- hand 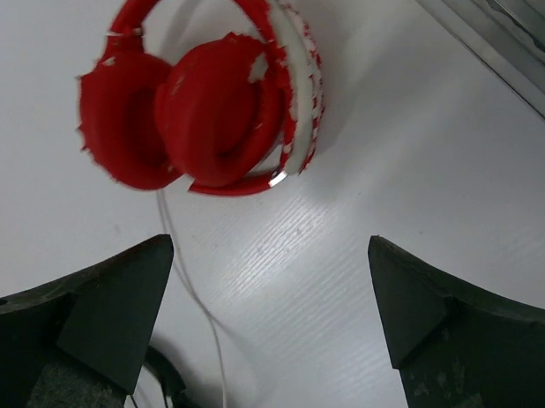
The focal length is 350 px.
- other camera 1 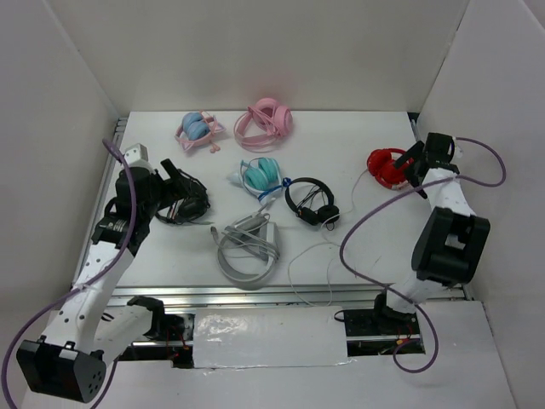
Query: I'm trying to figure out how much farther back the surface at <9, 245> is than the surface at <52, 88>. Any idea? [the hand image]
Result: 65 mm
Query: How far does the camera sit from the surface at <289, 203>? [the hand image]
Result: 257 mm
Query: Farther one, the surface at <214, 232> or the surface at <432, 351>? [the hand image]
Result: the surface at <214, 232>
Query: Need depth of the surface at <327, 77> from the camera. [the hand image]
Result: 229 mm
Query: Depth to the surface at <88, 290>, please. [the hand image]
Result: 89 mm
